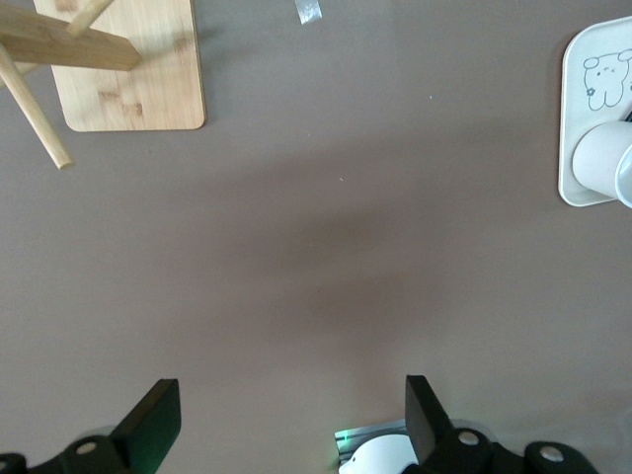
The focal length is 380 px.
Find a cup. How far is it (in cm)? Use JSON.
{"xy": [602, 157], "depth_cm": 44.0}
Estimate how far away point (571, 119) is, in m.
0.47
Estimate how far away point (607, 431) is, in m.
0.69
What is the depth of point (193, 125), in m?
0.45
